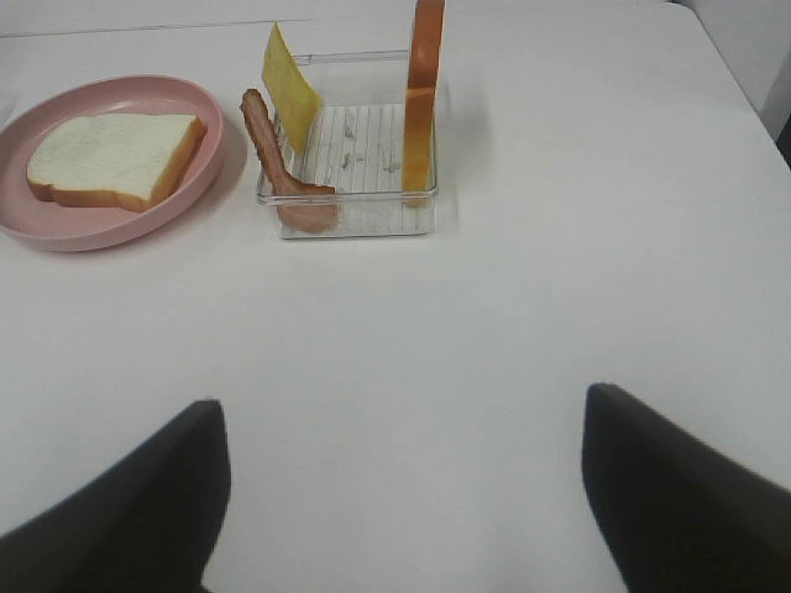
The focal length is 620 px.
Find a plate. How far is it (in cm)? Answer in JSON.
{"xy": [47, 225], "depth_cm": 50.0}
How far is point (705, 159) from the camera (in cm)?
50.8
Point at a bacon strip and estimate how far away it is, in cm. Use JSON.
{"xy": [312, 219], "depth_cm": 46.5}
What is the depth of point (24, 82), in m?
0.648
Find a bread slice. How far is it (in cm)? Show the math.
Pixel: (125, 161)
Edge pixels: (30, 160), (188, 164)
Size in the image = √((188 - 30)² + (164 - 160)²) = 158 px
Real size ≈ 13.0 cm
Distance from the camera = focal length × real size / size in the image = 620 × 13.0 / 158 = 51.0 cm
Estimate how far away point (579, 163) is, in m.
0.515
